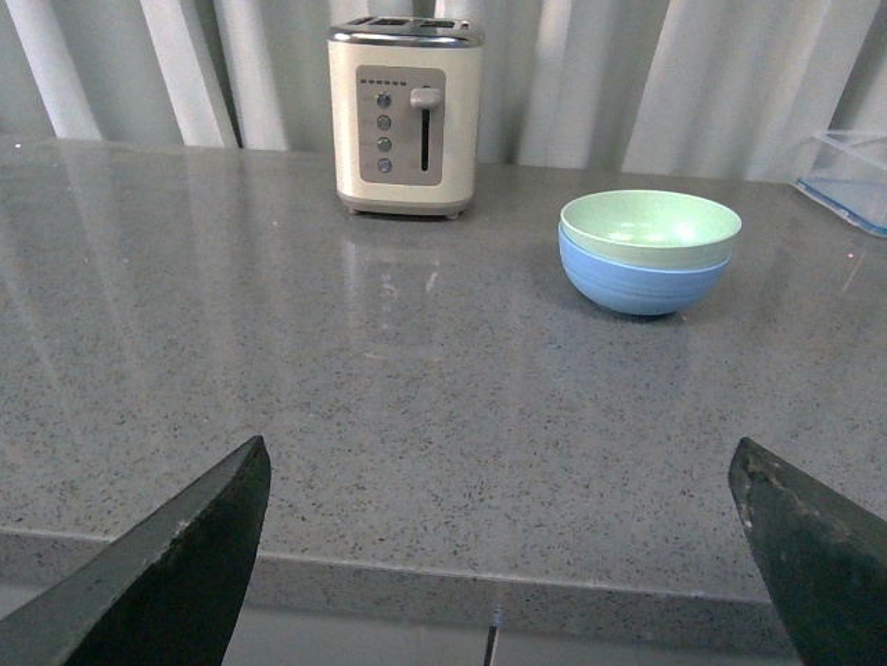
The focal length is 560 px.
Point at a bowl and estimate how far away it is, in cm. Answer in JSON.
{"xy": [635, 228], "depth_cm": 47.8}
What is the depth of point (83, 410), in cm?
32.3
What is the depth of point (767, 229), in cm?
63.1
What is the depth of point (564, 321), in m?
0.429
